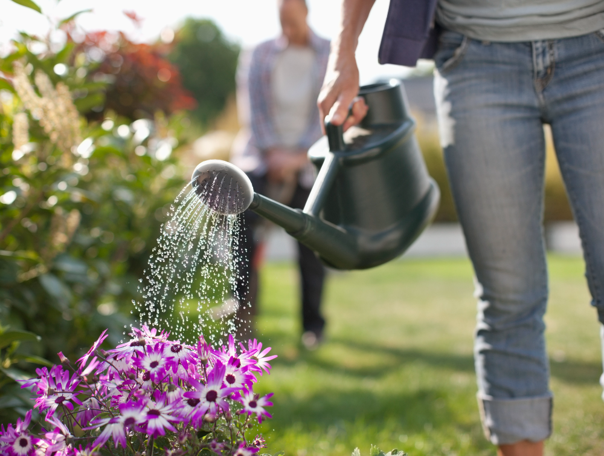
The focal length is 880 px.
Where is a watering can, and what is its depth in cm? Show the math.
Position in the image: (347, 187)
Opposite edges: (213, 208), (427, 172)
Span in pixels = sqrt((427 - 213)**2 + (208 - 172)**2) = 217 px
Real span ~ 50.4 cm
Depth = focal length * real span / span in pixels = 880 * 50.4 / 217 = 204.4 cm
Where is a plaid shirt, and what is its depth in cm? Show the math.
Position in the image: (265, 100)
Opposite edges: (254, 172), (311, 31)
Span in pixels = sqrt((311 - 254)**2 + (172 - 31)**2) = 152 px
Real span ~ 60.6 cm
Depth = focal length * real span / span in pixels = 880 * 60.6 / 152 = 350.8 cm
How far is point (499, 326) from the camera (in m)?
2.070
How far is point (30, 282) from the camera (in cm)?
234.4
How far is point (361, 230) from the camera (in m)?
2.037
